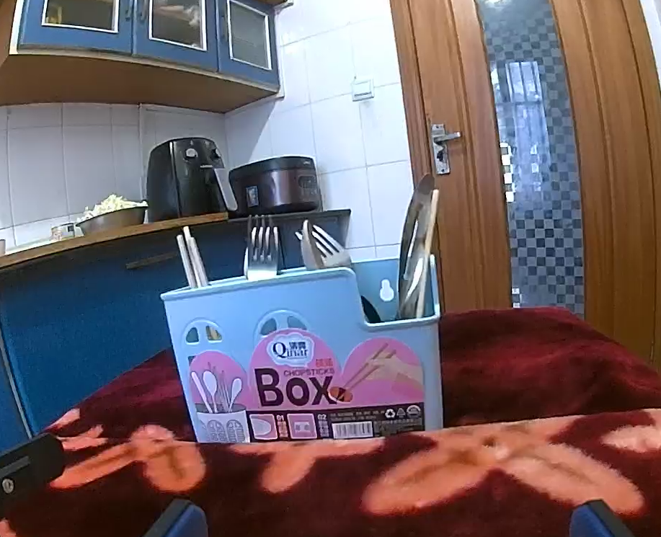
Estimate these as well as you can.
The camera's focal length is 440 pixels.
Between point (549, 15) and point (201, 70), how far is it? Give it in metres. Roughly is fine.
Somewhere around 1.14 m.
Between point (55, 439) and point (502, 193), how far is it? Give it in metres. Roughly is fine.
Somewhere around 1.44 m.
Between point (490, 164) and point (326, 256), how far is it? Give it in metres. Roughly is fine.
Somewhere around 1.23 m.
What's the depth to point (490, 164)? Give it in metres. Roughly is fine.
I'd say 1.38 m.
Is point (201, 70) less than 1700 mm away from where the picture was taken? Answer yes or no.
yes
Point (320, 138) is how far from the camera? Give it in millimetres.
Somewhere near 1657 mm.
